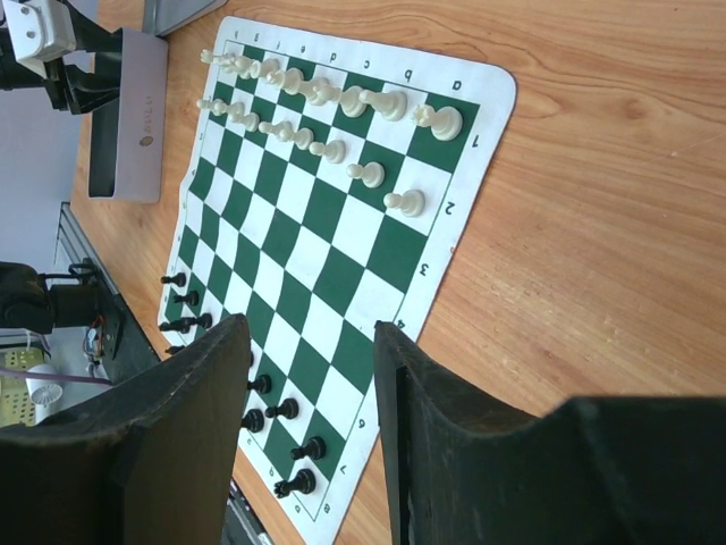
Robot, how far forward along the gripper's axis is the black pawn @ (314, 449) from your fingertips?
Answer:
1.6 in
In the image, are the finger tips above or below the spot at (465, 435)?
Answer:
Above
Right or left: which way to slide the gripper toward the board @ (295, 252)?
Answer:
Left
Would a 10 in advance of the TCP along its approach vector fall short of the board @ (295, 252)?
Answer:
Nope
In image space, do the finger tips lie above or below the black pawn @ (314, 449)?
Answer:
Above
